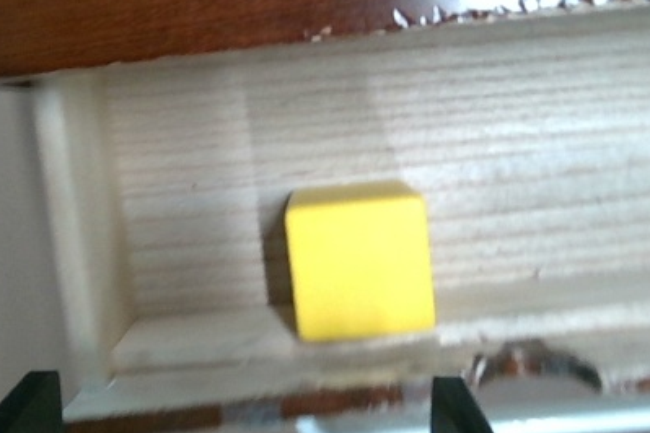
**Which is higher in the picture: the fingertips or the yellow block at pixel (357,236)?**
The yellow block at pixel (357,236) is higher in the picture.

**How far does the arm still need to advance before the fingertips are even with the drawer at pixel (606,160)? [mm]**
Approximately 109 mm.

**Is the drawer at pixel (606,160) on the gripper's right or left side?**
It's right for the drawer at pixel (606,160).

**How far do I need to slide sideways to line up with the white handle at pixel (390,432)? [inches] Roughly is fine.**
2 in to the right.

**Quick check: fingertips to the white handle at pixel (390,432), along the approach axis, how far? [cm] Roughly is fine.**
9 cm or so.

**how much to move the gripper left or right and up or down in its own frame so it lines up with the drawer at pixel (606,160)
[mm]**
The sideways and vertical offset from the gripper's axis to the drawer at pixel (606,160) is 145 mm to the right and 48 mm up.

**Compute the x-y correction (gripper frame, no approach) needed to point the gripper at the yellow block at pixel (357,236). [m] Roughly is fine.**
You'd move 0.03 m to the right and 0.03 m up.

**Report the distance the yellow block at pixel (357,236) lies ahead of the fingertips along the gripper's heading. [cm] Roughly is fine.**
Estimated 6 cm.

